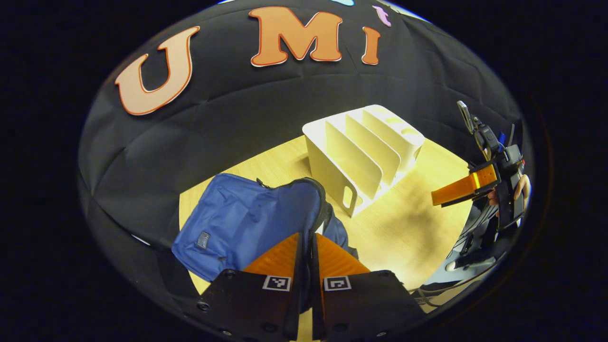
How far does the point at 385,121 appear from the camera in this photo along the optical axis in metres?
0.449

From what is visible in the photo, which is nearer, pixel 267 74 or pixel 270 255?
pixel 270 255

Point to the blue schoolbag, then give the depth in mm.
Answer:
(237, 218), 327 mm

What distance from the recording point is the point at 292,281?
0.204 ft

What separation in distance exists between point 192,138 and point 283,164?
36.1cm

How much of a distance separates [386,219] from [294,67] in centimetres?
60.5

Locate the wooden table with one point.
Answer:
(418, 223)

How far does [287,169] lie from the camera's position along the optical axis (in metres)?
0.562

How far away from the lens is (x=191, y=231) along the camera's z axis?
11.24 inches

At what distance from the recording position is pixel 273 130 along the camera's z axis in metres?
0.587

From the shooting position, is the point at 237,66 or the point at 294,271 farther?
the point at 237,66

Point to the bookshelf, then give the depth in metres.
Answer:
[361, 152], 0.347 metres

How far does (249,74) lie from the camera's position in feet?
1.127

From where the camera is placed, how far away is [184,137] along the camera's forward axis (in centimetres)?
38.1

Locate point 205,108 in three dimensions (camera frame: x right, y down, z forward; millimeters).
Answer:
(-298, -231, 355)

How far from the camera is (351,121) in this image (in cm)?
44.0

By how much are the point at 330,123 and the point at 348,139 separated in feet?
0.273

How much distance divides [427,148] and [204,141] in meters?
0.911

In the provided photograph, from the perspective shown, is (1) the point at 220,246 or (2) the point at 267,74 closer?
(1) the point at 220,246

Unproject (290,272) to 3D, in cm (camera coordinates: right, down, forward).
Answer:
(-0.8, 6.8, 7.3)
